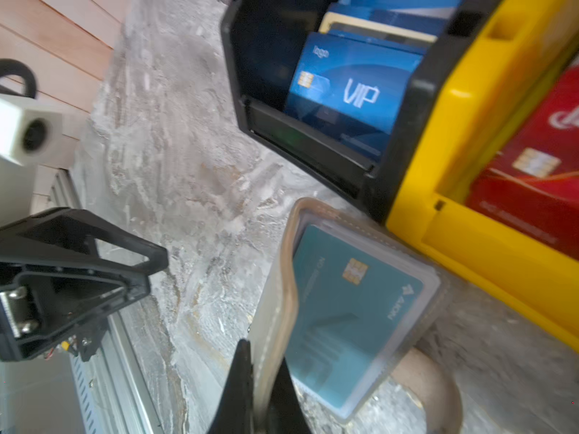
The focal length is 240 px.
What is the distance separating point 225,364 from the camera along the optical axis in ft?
0.637

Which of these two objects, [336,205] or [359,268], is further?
[336,205]

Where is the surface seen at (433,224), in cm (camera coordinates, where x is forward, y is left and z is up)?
(10.5, -5.6, -0.3)

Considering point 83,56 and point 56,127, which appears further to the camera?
point 83,56

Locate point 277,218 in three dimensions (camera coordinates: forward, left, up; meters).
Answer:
(0.189, 0.011, -0.001)

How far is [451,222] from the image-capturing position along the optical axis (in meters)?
0.101

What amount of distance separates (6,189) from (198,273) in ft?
0.480

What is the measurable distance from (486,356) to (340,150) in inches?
4.41

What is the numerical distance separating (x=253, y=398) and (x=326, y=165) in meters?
0.105

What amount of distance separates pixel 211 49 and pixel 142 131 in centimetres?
14.4

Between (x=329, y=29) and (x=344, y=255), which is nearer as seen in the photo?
(x=344, y=255)

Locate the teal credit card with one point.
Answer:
[347, 315]

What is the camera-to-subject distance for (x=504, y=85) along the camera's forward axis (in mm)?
77

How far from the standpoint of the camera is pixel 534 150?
117 mm

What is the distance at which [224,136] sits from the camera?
23.0cm

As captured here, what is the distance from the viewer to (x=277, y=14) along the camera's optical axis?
14.5 cm

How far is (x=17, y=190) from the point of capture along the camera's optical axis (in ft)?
0.436

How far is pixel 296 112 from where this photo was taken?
0.182m
